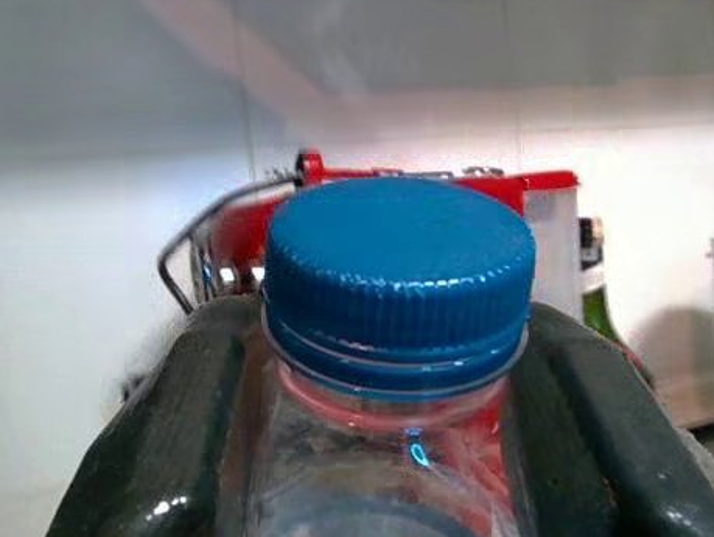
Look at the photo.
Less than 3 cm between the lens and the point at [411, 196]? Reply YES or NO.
NO.
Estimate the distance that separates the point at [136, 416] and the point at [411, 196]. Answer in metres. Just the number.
0.041
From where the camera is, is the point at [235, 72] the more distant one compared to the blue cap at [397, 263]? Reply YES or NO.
YES.
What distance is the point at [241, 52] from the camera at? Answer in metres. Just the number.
0.560
